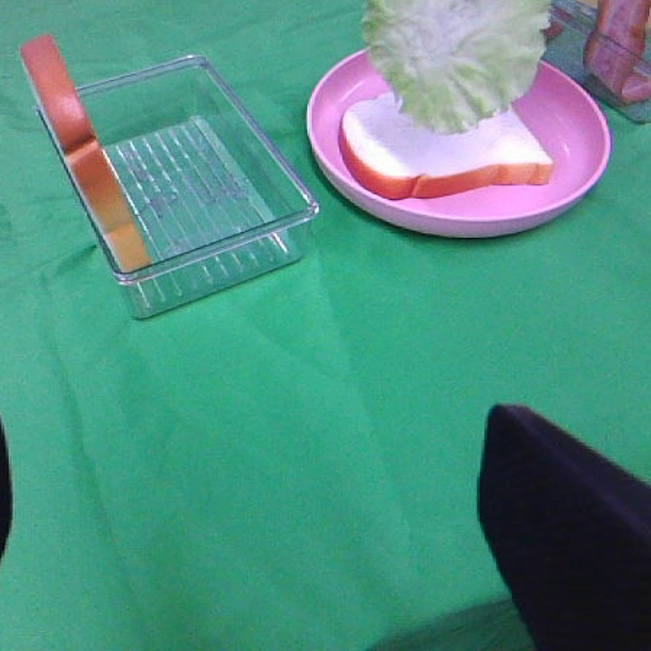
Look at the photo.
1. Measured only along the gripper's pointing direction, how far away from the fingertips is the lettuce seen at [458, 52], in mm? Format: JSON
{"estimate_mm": 342}
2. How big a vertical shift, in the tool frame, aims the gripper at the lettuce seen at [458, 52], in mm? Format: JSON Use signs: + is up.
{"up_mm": 42}
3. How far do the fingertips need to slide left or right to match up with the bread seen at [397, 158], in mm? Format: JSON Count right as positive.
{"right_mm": 114}
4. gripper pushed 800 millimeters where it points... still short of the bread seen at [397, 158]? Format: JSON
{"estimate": false}
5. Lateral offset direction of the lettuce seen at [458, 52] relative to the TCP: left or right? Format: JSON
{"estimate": "right"}
